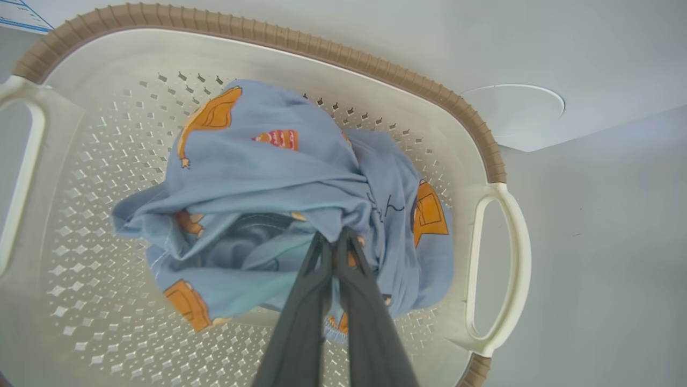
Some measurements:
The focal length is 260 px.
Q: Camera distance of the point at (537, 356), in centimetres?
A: Approximately 33.5 cm.
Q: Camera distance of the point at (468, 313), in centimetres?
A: Approximately 18.1 cm.
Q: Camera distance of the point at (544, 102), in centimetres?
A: Approximately 23.7 cm.
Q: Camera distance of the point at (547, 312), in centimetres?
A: Approximately 34.5 cm.
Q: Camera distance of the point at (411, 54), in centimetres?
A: Approximately 19.7 cm.
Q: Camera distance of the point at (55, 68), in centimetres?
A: Approximately 14.1 cm.
